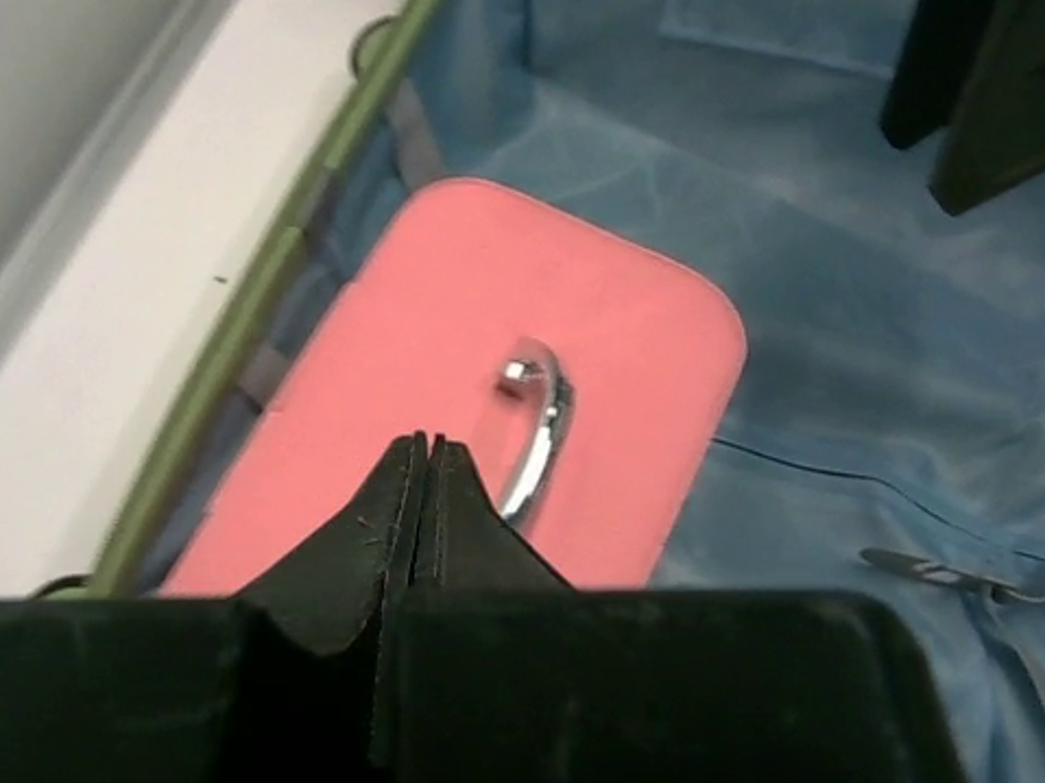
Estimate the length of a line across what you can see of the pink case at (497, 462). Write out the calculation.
Actual span ≈ 12.5 cm
Opposite edges: (289, 368), (667, 539)
Span in pixels = √((667 − 289)² + (539 − 368)²) = 415 px
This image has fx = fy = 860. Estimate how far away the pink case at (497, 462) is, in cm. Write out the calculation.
Depth = focal length × actual span / span in pixels = 860 × 12.5 / 415 = 25.9 cm
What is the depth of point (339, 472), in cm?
25.4
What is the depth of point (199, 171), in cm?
50.7
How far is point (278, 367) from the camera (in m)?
0.357
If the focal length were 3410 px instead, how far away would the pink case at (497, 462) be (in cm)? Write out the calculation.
Depth = focal length × actual span / span in pixels = 3410 × 12.5 / 415 = 102.7 cm
